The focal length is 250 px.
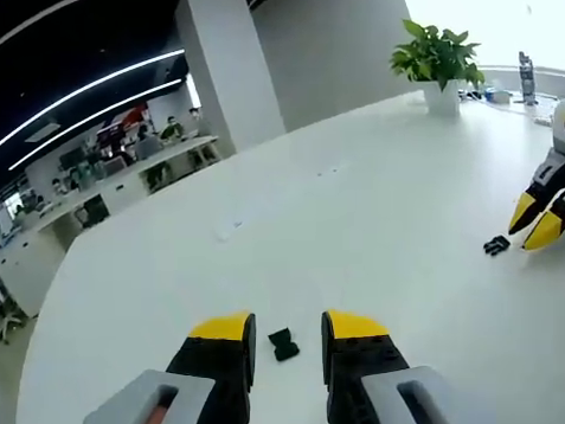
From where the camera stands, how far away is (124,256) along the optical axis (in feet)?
1.41

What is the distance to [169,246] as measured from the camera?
1.354 feet

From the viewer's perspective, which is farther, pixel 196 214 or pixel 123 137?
pixel 123 137

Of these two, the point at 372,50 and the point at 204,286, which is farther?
the point at 372,50

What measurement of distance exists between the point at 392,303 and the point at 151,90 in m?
4.97

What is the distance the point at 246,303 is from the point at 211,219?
24.9cm

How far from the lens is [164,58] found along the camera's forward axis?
11.674ft

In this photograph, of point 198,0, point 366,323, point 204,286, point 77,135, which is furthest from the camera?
point 77,135

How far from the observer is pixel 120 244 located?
493 mm

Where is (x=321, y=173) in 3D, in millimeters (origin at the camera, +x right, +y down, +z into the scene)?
(80, -78, 506)

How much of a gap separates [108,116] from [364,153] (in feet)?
15.75

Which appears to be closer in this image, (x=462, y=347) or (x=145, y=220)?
(x=462, y=347)

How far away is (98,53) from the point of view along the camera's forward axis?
7.706 feet

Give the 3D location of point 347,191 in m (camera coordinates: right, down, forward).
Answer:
(0.108, -0.034, 0.406)

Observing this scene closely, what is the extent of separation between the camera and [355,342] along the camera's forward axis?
0.234ft

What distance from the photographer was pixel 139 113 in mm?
3799

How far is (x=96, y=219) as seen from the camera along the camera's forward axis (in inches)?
90.70

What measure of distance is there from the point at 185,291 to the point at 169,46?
14.781 feet

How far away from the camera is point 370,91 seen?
7.718 feet

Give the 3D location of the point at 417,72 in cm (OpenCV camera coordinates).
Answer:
(49.3, -49.5, 70.9)

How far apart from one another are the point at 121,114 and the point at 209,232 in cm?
465.6

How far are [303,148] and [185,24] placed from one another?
2882 millimetres

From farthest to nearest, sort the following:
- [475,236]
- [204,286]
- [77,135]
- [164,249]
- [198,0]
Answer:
[77,135], [198,0], [164,249], [204,286], [475,236]
